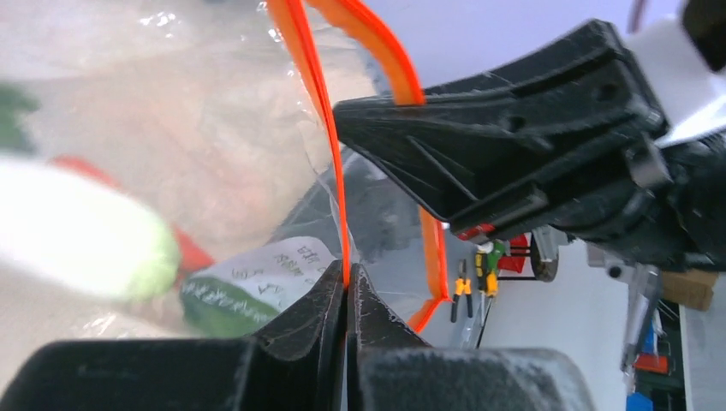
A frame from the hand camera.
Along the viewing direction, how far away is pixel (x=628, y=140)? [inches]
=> roughly 5.5 in
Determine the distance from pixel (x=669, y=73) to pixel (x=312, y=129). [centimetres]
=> roughly 44.0 cm
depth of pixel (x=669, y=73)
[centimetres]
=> roughly 13.8 cm
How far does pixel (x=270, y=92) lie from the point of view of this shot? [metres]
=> roughly 0.473 m
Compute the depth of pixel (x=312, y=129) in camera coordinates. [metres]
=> roughly 0.528 m
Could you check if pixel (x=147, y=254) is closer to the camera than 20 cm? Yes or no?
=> no
